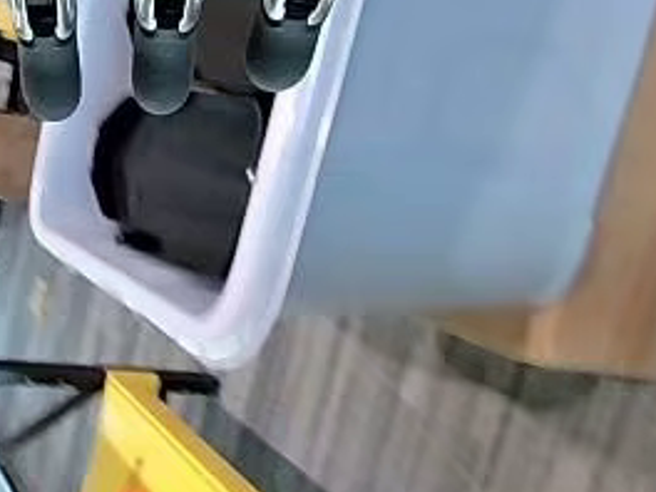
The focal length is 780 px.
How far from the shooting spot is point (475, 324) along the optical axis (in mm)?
621

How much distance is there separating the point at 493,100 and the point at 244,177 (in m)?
0.14

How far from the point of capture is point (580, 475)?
0.74m

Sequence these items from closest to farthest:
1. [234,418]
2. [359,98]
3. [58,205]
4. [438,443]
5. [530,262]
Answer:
[359,98] < [530,262] < [58,205] < [438,443] < [234,418]

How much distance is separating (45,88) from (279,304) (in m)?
0.24

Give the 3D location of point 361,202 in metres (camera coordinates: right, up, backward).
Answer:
(0.016, 0.023, -0.427)

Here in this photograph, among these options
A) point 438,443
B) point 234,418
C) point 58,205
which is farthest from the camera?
point 234,418

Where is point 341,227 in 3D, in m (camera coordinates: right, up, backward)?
(0.006, 0.010, -0.421)

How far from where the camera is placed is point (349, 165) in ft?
1.36

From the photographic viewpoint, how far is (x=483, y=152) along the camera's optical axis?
19.07 inches

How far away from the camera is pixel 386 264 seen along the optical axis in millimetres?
454

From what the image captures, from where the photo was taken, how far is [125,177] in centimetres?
58.7

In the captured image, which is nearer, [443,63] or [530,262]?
[443,63]

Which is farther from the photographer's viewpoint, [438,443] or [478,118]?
[438,443]

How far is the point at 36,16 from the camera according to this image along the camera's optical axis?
0.480 ft

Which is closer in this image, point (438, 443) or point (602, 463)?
point (602, 463)

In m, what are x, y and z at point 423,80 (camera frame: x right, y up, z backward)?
(0.047, 0.087, -0.436)

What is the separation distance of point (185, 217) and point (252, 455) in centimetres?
60.9

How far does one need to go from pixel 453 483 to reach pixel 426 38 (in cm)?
53.1

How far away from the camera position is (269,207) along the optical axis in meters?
0.38

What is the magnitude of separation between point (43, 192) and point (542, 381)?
0.47 meters

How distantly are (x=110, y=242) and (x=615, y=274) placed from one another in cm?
34.7

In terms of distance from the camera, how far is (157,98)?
0.18m
